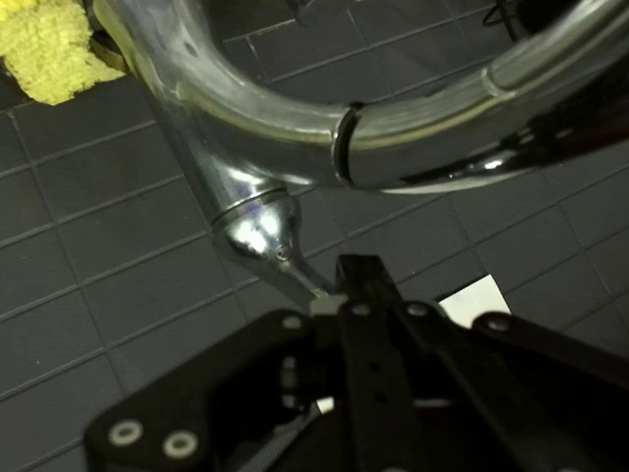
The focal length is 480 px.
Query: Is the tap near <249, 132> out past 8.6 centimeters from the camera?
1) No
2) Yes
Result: 2
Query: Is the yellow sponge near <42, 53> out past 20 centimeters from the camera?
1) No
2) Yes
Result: 2
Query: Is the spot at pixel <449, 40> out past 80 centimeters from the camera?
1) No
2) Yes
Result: 1
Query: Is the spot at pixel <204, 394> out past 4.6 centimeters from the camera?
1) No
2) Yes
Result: 2
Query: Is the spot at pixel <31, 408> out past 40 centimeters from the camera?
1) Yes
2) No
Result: 2
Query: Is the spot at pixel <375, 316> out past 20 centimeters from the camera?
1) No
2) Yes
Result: 1
